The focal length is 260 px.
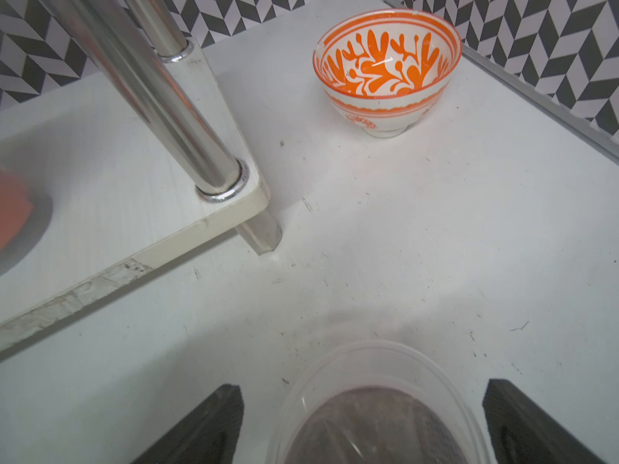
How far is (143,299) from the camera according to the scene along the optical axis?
0.692ft

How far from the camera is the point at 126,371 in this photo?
18.6cm

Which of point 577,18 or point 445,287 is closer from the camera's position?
point 445,287

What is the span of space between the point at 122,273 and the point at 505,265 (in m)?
0.231

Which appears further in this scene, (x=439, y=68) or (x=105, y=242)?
(x=439, y=68)

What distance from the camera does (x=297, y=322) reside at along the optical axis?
0.174 m

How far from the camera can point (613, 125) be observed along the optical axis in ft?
0.695

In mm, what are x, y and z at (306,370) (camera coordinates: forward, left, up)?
(158, 1, -80)

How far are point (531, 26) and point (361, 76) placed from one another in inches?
7.48

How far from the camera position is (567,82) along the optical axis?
0.768ft

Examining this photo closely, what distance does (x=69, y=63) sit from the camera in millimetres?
366

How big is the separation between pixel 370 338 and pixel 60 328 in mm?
225

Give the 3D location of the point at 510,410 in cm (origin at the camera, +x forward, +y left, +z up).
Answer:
(6.5, -5.8, -4.8)

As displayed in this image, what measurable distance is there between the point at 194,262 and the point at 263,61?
0.260 meters

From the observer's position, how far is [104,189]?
0.587 feet

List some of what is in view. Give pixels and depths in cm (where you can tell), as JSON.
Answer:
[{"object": "table", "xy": [439, 261], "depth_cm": 17.1}, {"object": "clear plastic tub", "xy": [379, 421]}]

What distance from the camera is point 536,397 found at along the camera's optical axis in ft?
0.398

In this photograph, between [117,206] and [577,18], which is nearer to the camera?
[117,206]
